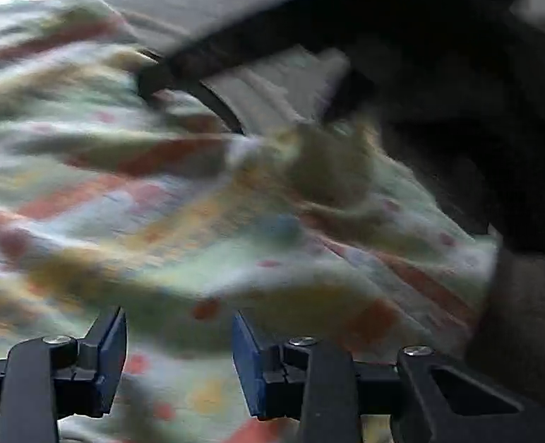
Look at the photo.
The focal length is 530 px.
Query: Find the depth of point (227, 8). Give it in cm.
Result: Maybe 38.3 cm.
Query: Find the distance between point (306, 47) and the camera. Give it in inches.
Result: It's 6.6 in away.
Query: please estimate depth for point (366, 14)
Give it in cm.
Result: Close to 15.8 cm.
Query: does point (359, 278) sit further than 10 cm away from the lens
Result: Yes
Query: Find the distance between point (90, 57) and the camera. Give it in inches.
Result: Approximately 11.1 in.
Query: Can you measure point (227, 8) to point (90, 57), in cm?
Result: About 14.3 cm.
